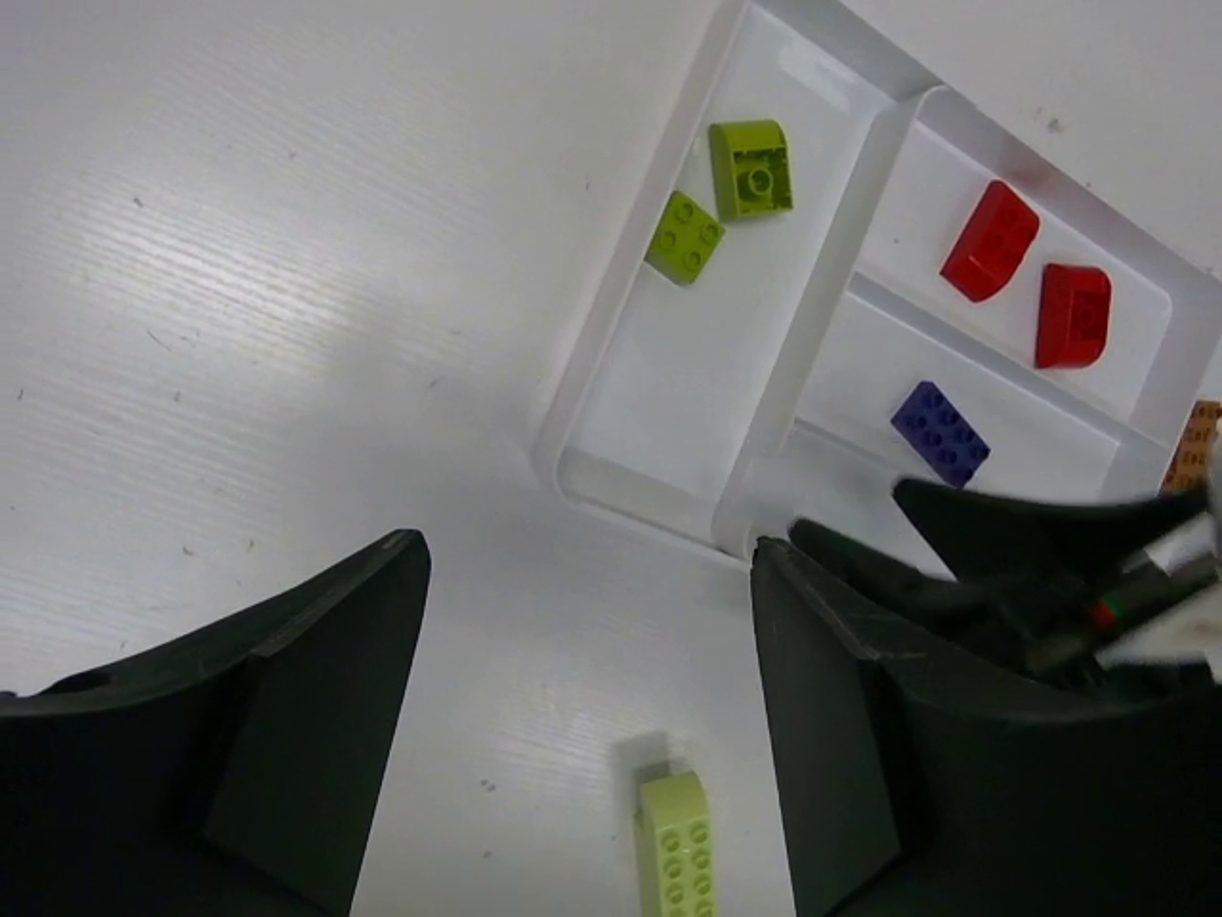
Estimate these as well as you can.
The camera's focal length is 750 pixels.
> If this photo were rotated 180 degrees, would the yellow-green lego near 673,820 end up to the left or right of the purple brick near 927,419?
[A] left
[B] right
B
> Which edge of the photo, right or left, is the purple brick near 927,419 nearer to?
[A] right
[B] left
A
